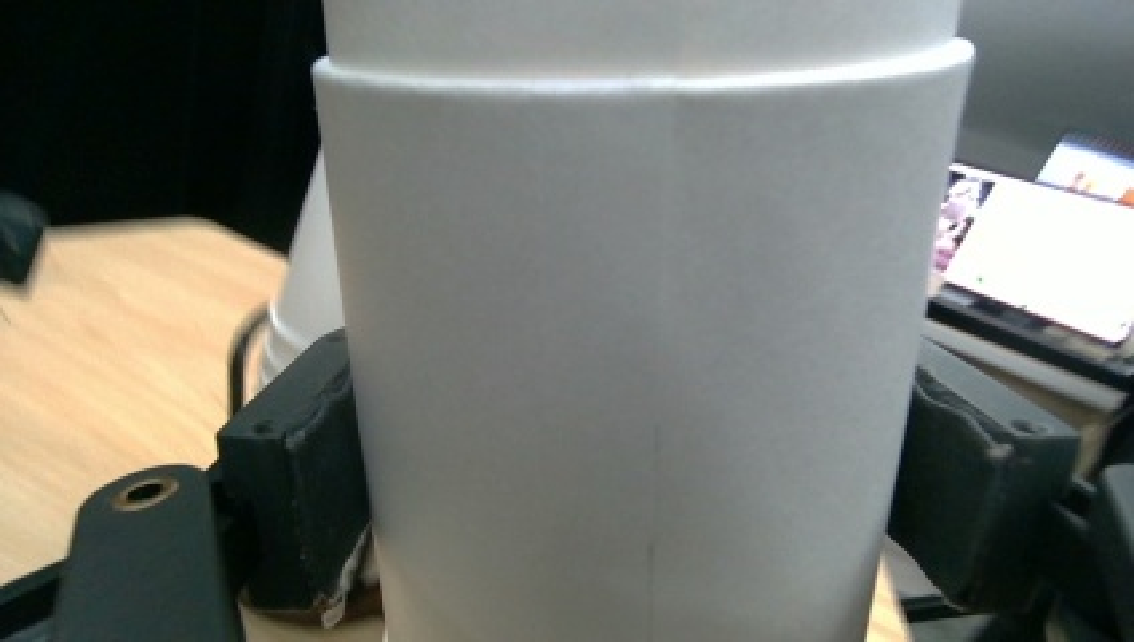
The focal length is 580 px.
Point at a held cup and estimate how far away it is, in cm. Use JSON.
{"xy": [643, 349], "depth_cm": 4.9}
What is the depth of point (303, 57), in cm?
141.0
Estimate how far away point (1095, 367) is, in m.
1.132
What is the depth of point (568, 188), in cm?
4.5
